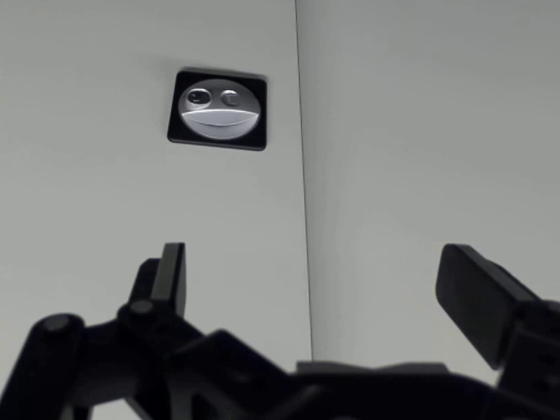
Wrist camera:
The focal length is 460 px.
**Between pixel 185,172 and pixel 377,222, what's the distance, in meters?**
0.174

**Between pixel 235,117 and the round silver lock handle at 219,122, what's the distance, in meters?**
0.015

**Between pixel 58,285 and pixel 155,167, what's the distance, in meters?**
0.125

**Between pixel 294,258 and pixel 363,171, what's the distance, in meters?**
0.128

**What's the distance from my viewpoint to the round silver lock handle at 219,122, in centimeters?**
41.0

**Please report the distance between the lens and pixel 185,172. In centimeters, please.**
38.8

